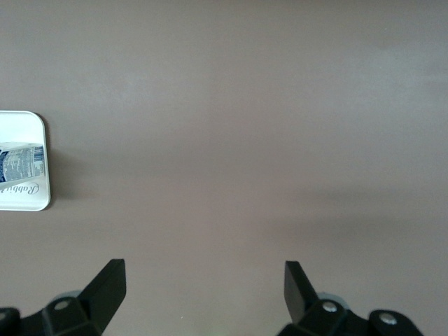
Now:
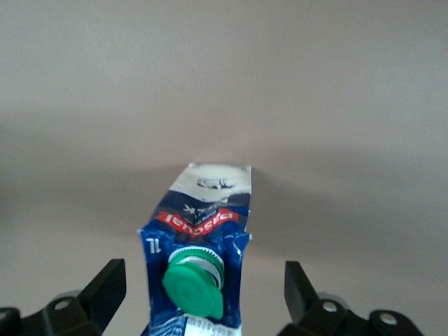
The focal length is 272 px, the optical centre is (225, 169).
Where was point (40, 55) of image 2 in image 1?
[88, 76]
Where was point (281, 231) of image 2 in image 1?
[232, 158]
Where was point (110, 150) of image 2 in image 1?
[130, 124]
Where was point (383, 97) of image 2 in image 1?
[272, 75]
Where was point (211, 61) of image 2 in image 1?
[180, 68]
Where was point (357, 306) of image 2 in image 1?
[286, 200]
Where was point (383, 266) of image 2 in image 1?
[296, 171]
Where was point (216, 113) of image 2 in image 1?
[186, 95]
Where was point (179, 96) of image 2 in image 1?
[165, 88]
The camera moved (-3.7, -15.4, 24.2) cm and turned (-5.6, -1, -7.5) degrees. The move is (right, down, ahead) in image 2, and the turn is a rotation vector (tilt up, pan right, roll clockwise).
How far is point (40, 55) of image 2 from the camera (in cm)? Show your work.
In image 1: (88, 76)
Lens distortion: small
Corrected for the turn = (88, 76) rotated by (5.6, 1, 7.5) degrees = (104, 28)
Shift in x = 104 - 40 = 64 px
Pixels from centre = 104 - 225 = -121 px
Depth = (focal length × move right - pixels from centre × move ahead) / shift = (272 × (-3.7) - (-121) × 24.2) / 64 = (-1006.4 - (-2928.2)) / 64 = 1921.8 / 64 = 30.0 cm
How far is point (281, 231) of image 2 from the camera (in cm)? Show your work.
In image 1: (232, 158)
Lens distortion: small
Corrected for the turn = (232, 158) rotated by (5.6, 1, 7.5) degrees = (240, 133)
Shift in y = 133 - 231 = -98 px
Pixels from centre = 133 - 169 = -36 px
Depth = (focal length × move down - pixels from centre × move ahead) / shift = (272 × (-15.4) - (-36) × 24.2) / (-98) = (-4188.8 - (-871.2)) / (-98) = -3317.6 / (-98) = 33.9 cm
